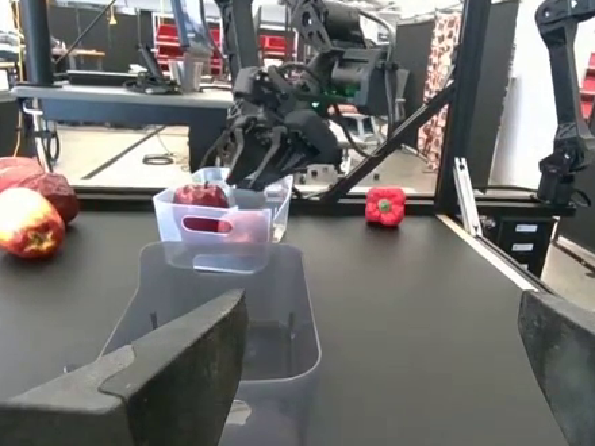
<question>For the point at x=317, y=341 and the point at x=342, y=280, whose distance to the camera is larger?
A) the point at x=317, y=341
B) the point at x=342, y=280</question>
<answer>B</answer>
<question>How much farther into the scene does the point at x=524, y=230 lie than the point at x=549, y=318?
A) 0.73 metres
B) 1.56 metres
C) 3.32 metres</question>
<answer>A</answer>
<question>In this picture, how far from the camera is the point at x=165, y=93?
A) 1.10 metres
B) 0.58 metres
C) 3.92 metres
D) 2.08 metres</question>
<answer>A</answer>
